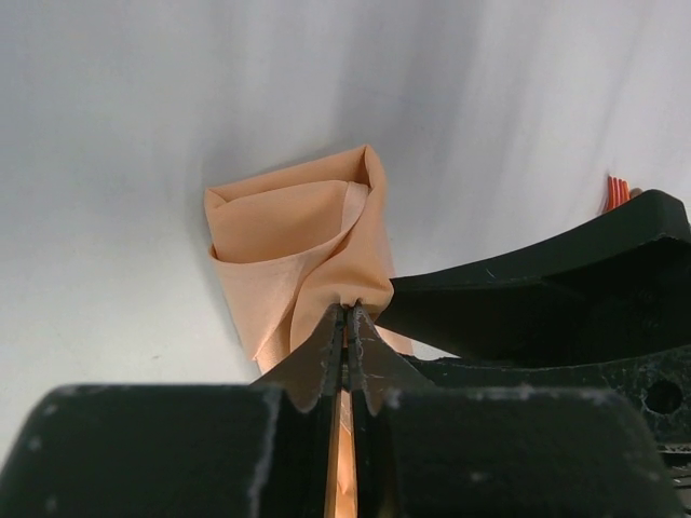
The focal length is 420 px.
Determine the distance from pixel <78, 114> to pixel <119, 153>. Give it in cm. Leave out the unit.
1.6
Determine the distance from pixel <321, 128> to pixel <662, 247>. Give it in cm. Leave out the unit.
12.8
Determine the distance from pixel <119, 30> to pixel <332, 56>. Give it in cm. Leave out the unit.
7.7
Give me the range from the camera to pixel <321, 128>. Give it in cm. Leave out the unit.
17.6
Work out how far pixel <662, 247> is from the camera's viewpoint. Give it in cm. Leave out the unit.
11.4
